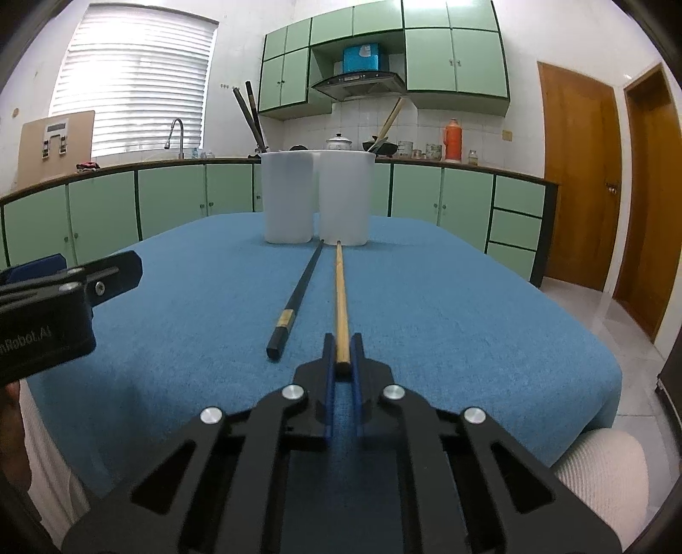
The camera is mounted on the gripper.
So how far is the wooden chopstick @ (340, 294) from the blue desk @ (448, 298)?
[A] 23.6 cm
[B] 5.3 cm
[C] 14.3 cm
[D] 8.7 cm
D
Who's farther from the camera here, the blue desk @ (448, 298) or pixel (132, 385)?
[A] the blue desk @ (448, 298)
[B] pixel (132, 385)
A
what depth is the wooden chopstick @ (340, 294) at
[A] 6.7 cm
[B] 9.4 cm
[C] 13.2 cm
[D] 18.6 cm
D
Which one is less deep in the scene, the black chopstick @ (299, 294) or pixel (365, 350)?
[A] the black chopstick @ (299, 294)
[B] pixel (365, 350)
B
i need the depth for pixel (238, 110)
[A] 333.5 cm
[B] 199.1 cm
B
